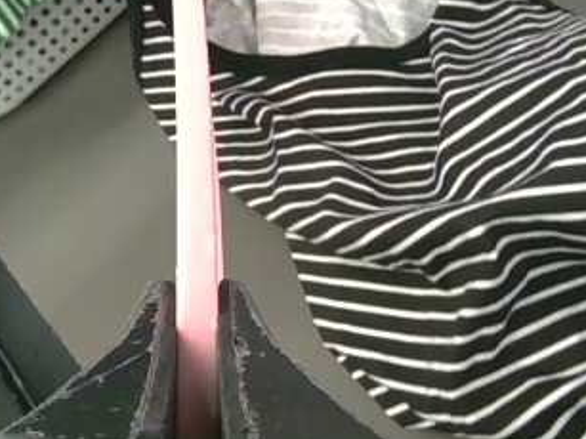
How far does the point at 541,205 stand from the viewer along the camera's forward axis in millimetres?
263

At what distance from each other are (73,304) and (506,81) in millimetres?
271

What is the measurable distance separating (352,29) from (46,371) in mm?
258

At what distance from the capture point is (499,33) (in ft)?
1.113

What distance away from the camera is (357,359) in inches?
12.04

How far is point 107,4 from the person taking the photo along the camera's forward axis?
0.533 m

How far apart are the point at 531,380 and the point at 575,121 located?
0.306 feet

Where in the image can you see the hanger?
(197, 113)

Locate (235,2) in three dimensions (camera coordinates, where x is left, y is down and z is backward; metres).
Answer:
(0.031, -0.115, -0.392)

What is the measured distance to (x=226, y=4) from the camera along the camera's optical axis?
0.392 meters

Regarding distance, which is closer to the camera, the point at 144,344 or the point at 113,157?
the point at 144,344

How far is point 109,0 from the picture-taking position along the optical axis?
53.1 cm

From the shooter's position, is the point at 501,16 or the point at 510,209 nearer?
the point at 510,209

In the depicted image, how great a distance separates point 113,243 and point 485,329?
0.251m

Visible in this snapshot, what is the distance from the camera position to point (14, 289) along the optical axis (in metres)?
0.469

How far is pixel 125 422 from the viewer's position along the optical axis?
7.9 centimetres

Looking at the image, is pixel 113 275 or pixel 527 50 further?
pixel 113 275

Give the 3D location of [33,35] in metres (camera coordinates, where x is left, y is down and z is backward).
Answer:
(0.182, -0.129, -0.506)
